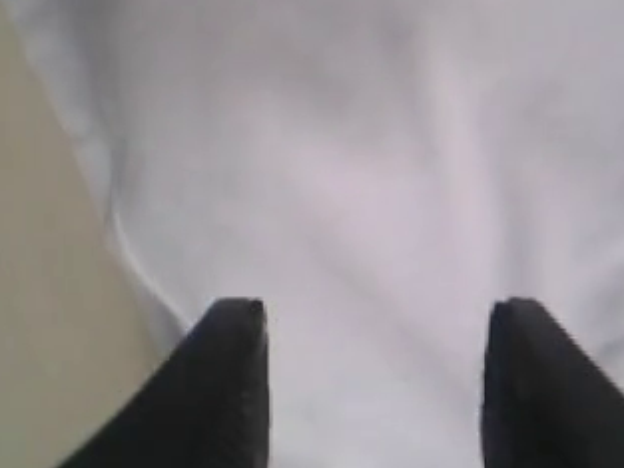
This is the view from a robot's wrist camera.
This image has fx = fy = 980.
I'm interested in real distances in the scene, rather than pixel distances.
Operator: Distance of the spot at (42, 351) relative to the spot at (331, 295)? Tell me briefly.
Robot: About 7.3 cm.
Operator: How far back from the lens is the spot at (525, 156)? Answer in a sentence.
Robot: It's 19.8 cm away.
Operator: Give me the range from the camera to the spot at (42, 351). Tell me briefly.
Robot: Roughly 24.3 cm from the viewpoint.
